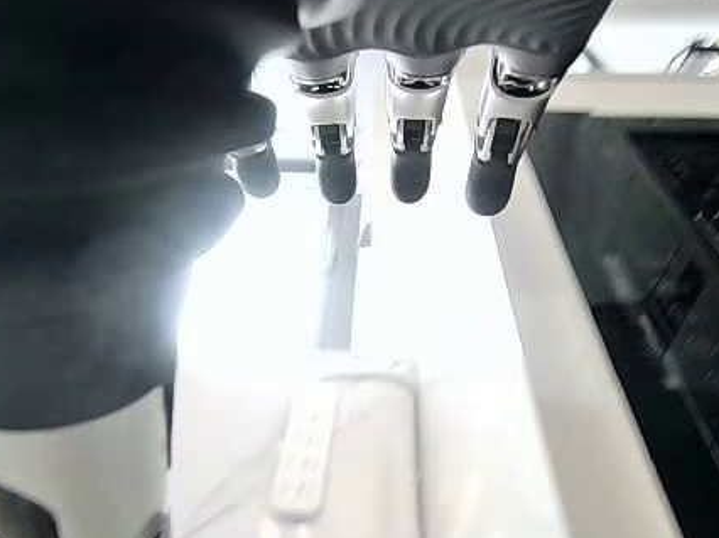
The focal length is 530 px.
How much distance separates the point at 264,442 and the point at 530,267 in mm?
564

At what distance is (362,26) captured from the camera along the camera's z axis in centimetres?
8.5

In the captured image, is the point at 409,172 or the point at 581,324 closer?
the point at 409,172

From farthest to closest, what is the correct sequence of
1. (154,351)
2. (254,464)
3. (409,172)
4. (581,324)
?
(254,464) > (581,324) > (409,172) > (154,351)

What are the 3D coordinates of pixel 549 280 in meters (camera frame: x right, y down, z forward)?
(0.100, 0.006, 0.281)

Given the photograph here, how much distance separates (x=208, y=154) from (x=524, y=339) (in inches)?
8.76

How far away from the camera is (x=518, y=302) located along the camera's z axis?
27.2 cm

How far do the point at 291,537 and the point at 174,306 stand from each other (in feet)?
2.216

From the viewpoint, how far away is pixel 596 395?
0.235m

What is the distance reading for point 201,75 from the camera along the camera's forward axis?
5.7cm

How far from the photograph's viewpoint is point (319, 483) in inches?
27.50

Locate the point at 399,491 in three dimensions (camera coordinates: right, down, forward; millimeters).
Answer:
(50, 281, 676)

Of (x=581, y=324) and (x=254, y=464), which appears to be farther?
(x=254, y=464)

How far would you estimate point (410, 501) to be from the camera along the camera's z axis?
66.8 centimetres

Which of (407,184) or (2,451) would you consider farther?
(407,184)

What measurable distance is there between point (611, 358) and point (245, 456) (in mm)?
582

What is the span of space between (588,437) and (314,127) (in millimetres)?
169

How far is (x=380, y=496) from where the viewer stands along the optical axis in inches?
26.73

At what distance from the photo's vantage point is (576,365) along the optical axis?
0.806 feet

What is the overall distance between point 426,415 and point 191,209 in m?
0.541

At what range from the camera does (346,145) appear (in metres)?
0.174

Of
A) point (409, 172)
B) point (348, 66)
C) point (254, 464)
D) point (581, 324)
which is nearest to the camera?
point (348, 66)

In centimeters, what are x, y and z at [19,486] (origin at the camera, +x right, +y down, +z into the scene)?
(-4.1, 2.6, 6.4)
